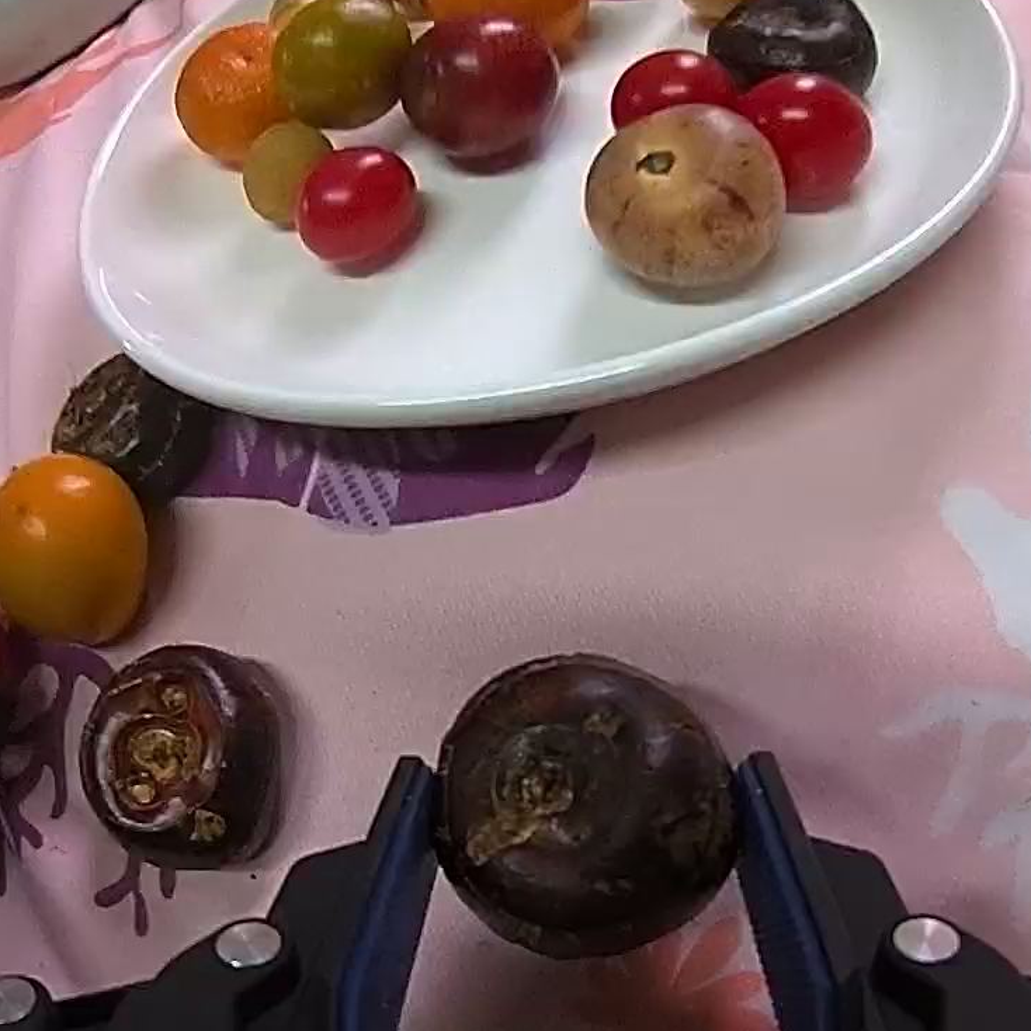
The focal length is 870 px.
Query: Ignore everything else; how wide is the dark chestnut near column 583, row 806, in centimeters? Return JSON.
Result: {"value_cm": 3.9}
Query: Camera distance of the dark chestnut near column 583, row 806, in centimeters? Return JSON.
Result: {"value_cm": 10.7}
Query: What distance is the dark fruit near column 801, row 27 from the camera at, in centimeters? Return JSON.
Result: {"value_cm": 18.8}
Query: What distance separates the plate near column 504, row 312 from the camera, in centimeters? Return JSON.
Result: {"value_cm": 18.8}
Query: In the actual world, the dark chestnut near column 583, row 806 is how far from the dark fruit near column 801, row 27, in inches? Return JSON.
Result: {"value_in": 7.7}
